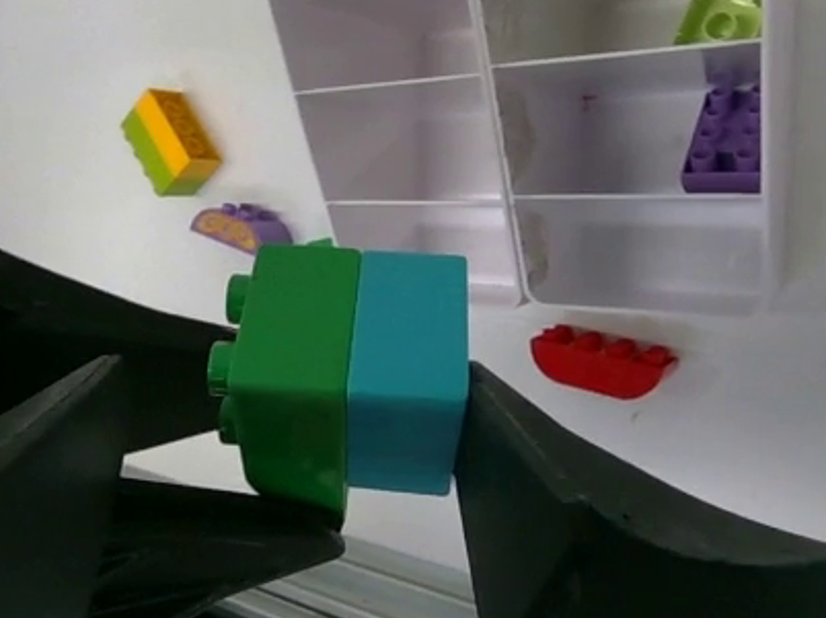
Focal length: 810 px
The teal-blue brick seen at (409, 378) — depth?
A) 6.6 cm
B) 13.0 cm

B

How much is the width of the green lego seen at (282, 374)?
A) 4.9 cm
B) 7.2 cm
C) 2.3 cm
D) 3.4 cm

C

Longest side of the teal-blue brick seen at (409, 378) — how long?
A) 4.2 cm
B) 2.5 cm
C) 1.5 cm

A

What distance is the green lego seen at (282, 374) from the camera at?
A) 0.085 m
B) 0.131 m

B

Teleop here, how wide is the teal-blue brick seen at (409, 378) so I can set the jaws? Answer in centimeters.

1.9 cm

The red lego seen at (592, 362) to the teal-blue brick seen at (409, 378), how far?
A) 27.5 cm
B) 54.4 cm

A

